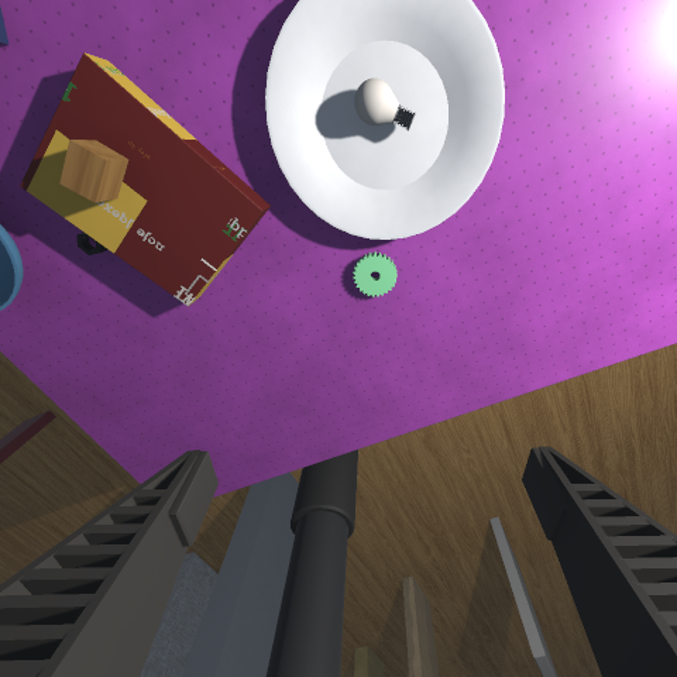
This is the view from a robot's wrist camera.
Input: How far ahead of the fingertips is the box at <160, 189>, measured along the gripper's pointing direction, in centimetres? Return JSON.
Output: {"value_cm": 23.9}
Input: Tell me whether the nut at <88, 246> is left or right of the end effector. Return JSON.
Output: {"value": "left"}
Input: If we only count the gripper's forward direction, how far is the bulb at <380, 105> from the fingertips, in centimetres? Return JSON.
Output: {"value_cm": 23.5}
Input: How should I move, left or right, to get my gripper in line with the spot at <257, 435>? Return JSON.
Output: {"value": "left"}
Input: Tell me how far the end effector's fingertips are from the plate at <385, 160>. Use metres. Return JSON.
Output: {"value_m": 0.272}
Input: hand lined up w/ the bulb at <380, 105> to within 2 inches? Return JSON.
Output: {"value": false}
